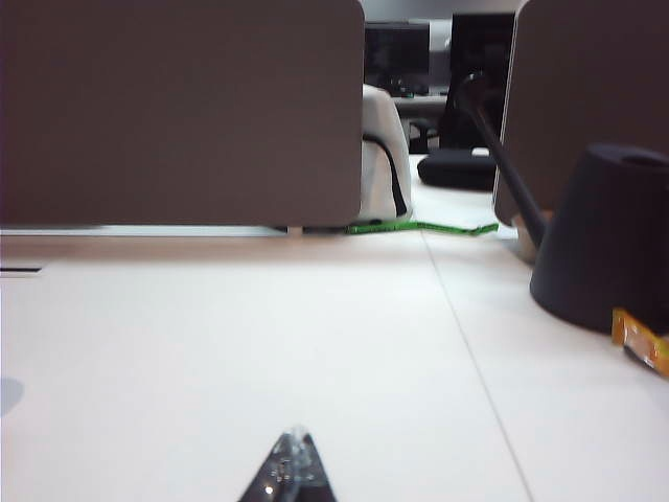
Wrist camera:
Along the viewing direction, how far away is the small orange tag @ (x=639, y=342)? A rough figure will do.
Depth: 0.43 m.
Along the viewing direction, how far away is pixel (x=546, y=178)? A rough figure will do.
Depth: 0.68 m.
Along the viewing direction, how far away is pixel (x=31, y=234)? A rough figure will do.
Depth: 0.75 m.
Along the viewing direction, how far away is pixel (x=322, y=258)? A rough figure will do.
Depth: 0.66 m.
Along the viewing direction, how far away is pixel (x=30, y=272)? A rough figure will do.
Depth: 0.62 m.
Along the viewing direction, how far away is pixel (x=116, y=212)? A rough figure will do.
Depth: 0.71 m.
